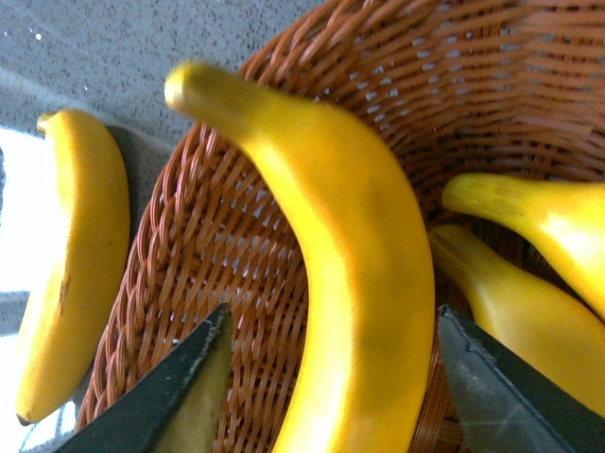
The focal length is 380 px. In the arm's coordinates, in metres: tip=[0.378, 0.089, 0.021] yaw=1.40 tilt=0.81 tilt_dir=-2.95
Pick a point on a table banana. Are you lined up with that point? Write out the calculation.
Table banana: pixel (70, 304)
Spot straight below the gripper: (333, 315)
Offset right in the picture: about -0.154 m
Offset up in the picture: about 0.003 m
Picture right, in the arm's axes = (cos(yaw), sin(yaw)) = (cos(1.40), sin(1.40)) = (0.170, 0.985)
Picture up, in the arm's axes = (-sin(yaw), cos(yaw)) = (-0.985, 0.170)
Move = offset right * picture right + offset up * picture up = -0.154 * (0.170, 0.985) + 0.003 * (-0.985, 0.170) = (-0.029, -0.151) m
Goal = tip + move = (0.378, 0.089) + (-0.029, -0.151) = (0.349, -0.062) m
Distance to move = sqrt((-0.029)^2 + (-0.151)^2) = 0.154 m
Lined up (within 0.02 m)? 0.154 >= 0.02, so no
